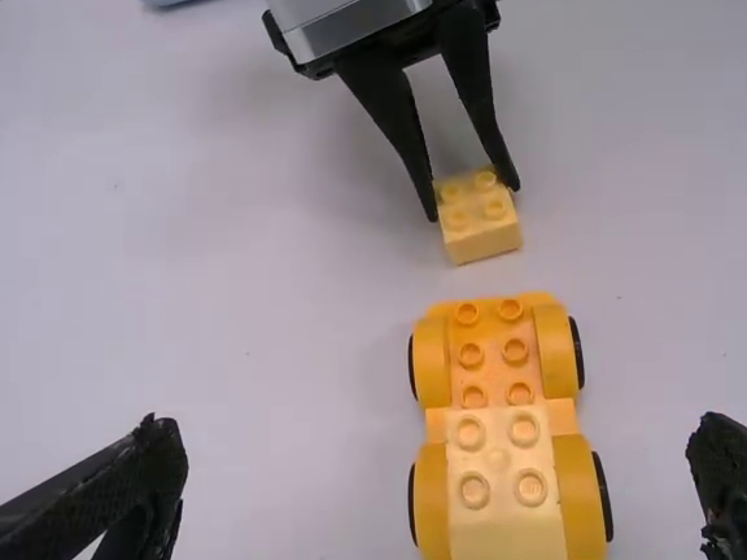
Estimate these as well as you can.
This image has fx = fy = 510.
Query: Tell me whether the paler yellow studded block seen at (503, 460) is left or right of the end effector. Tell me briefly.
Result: Right.
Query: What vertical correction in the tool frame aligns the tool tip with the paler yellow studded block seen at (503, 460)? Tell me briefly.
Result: Move 4 centimeters down.
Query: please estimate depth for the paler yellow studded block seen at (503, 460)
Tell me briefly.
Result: Its depth is about 15 centimeters.
